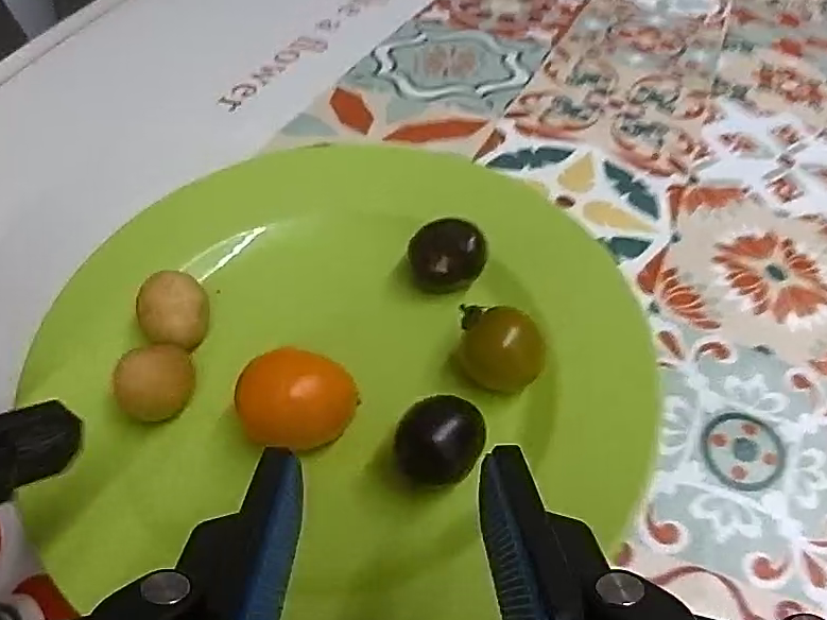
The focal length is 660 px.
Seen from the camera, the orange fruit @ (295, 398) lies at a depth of 19.1 cm.
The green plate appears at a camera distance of 26.8 cm.
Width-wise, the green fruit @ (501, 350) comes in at 2.8 cm.
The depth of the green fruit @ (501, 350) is 20.3 cm.
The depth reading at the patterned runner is 33.0 cm.
